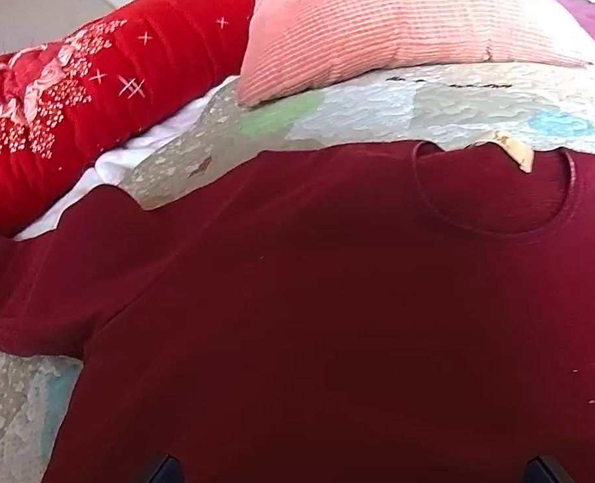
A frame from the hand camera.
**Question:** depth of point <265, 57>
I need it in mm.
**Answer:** ~395 millimetres

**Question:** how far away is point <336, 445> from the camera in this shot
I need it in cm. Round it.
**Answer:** ~12 centimetres

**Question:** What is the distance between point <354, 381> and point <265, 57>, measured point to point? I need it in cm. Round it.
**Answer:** ~36 centimetres

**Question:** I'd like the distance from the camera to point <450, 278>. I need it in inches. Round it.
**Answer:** ~7 inches

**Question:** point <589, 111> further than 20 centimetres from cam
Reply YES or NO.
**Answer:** YES

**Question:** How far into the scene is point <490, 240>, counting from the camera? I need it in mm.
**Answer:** ~179 millimetres

